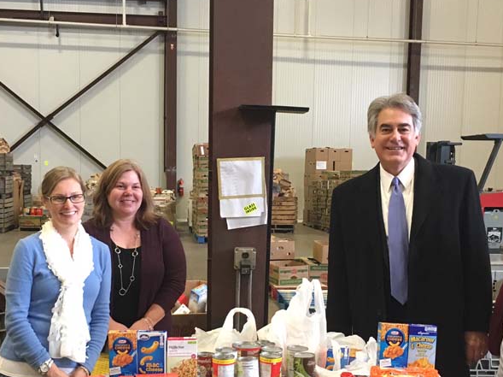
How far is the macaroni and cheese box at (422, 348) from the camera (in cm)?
189.6
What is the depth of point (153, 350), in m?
1.826
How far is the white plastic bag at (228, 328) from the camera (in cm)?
198.0
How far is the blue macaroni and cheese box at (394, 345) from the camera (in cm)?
188.8
